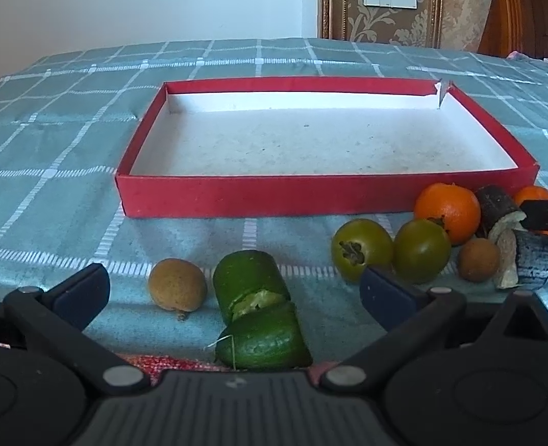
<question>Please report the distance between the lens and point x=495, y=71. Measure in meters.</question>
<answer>Roughly 0.567 meters</answer>
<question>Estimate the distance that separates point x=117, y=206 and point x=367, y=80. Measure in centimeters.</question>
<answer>Roughly 28.4 centimeters</answer>
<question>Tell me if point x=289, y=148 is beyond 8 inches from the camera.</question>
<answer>Yes</answer>
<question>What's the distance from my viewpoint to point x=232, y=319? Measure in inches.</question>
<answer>Roughly 6.3 inches</answer>
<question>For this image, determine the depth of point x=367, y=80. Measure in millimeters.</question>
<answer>Roughly 379 millimeters</answer>
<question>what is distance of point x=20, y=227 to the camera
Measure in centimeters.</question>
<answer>Roughly 22.7 centimeters</answer>
